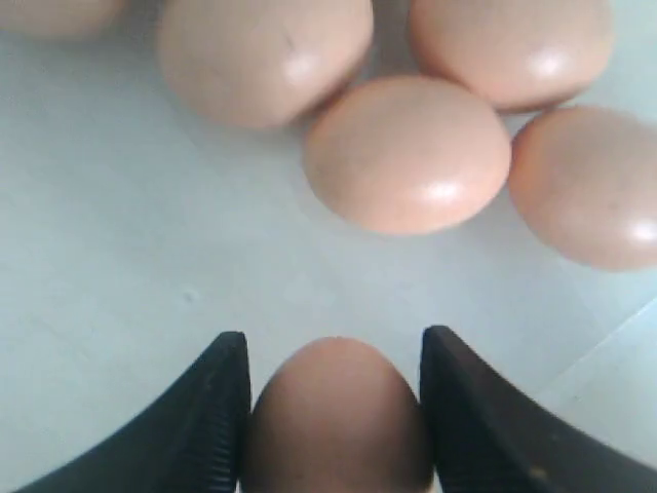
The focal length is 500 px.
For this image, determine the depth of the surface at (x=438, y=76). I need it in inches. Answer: around 5.8 in
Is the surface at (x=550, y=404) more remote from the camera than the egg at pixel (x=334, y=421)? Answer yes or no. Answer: yes
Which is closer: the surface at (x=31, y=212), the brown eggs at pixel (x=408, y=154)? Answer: the brown eggs at pixel (x=408, y=154)
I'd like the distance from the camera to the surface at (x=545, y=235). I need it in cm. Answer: around 14.9 cm
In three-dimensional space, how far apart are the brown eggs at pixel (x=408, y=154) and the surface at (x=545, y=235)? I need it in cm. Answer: around 5.0 cm
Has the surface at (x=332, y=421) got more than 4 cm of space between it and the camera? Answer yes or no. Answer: yes
